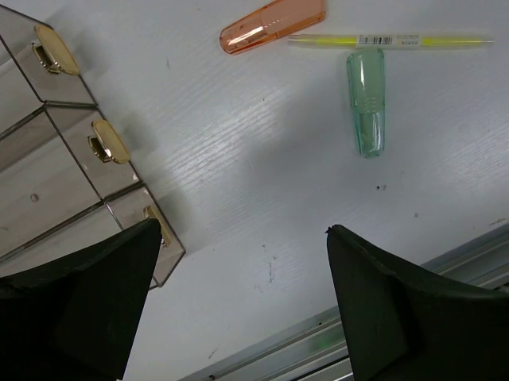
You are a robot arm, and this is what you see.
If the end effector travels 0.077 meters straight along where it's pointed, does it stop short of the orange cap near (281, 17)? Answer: yes
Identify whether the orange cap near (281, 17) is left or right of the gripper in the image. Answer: right
